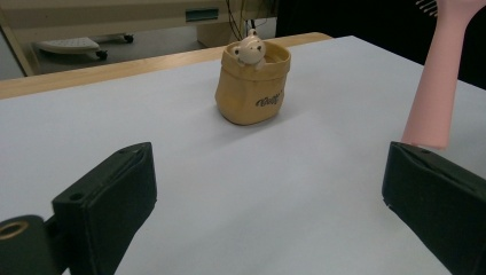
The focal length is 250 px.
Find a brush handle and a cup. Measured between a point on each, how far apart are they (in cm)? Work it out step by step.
Brush handle: pixel (434, 86), depth ≈ 18.6 cm
Cup: pixel (252, 86), depth ≈ 26.6 cm
Difference in the image plane ≈ 13.6 cm
Depth difference = 26.6 − 18.6 = 8.0 cm
Total distance = √(difference in the image plane² + depth difference²) = √(13.6² + 8.0²) = 15.8 cm
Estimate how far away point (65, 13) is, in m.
1.111
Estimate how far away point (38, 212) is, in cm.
19.1
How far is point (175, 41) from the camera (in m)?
2.059
